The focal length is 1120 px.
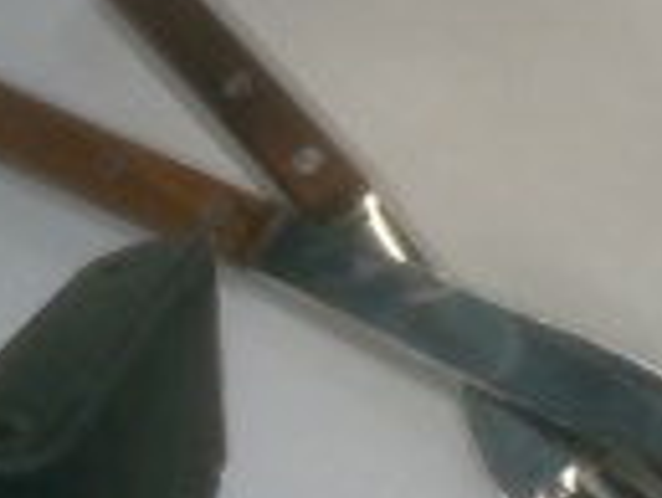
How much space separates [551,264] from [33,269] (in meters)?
0.102

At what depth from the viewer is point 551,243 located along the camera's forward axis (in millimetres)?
198

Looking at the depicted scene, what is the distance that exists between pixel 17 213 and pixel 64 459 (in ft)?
0.575

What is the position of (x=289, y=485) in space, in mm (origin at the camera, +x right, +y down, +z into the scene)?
(-6, 39, 189)

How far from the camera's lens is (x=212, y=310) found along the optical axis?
102 mm

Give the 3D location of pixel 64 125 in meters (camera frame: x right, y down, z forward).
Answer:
(-0.053, -0.025, 0.236)

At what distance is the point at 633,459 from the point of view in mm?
170

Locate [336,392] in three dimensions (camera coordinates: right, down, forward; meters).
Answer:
(0.002, 0.025, 0.195)

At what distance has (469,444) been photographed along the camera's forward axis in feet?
0.600

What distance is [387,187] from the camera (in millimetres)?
215

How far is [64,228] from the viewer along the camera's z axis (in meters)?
0.232

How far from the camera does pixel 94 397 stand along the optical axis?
76mm

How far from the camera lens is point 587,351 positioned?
17.7 centimetres

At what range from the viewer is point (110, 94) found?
0.816ft

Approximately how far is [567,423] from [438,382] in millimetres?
25

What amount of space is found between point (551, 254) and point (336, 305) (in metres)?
0.039
